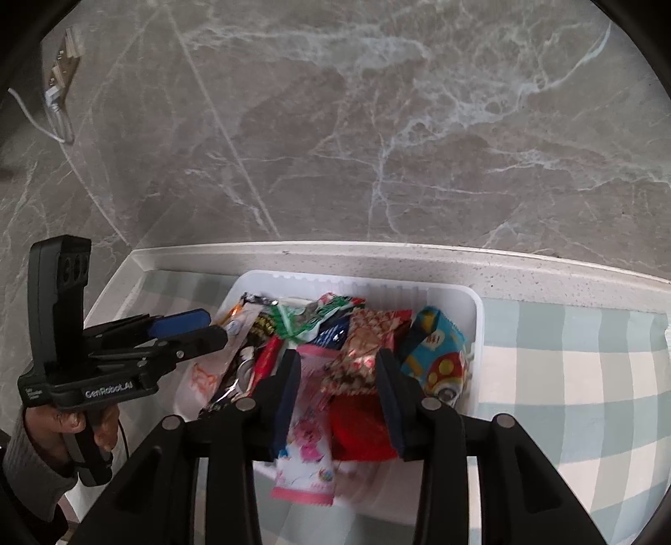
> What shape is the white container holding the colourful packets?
Rectangular with rounded corners
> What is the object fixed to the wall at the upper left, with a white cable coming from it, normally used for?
It is a power outlet, used for supplying electricity to plugged-in devices.
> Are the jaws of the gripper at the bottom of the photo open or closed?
Open
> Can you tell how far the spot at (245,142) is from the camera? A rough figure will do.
~19 centimeters
